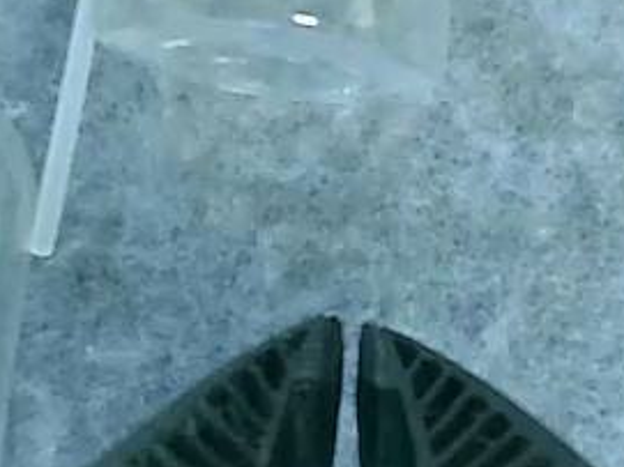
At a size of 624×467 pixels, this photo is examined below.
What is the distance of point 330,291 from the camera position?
14.1cm

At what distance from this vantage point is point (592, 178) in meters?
0.14

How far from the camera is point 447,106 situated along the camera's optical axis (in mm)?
140

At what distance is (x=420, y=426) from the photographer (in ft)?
0.35

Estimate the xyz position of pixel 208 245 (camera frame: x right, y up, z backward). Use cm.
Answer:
(-1.4, -0.1, -14.4)

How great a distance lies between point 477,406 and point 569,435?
0.101ft

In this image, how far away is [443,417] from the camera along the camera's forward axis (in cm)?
10.9

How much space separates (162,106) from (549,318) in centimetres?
6.1

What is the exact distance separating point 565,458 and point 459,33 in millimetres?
64

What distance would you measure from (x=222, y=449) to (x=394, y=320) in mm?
40

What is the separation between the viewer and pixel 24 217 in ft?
0.49

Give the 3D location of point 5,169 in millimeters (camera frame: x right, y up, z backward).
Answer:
(-42, 9, -150)

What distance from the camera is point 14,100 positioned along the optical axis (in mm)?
152

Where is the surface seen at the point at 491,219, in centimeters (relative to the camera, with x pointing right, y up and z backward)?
(2.4, 0.2, -13.8)

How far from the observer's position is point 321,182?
14.2 centimetres

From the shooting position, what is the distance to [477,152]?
139 millimetres

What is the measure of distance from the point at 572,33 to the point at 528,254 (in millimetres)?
31
